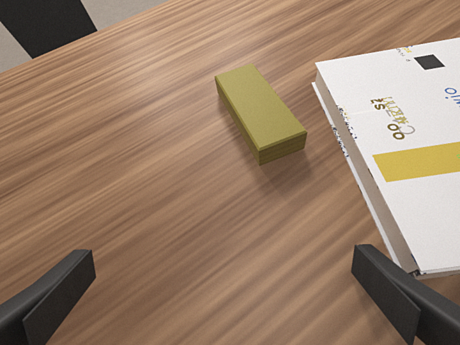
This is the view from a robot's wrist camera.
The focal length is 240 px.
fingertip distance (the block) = 8.5 centimeters
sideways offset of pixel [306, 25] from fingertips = Right by 7.6 centimeters
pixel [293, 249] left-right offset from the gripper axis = Right by 3.3 centimeters
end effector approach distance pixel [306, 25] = 15.6 centimeters
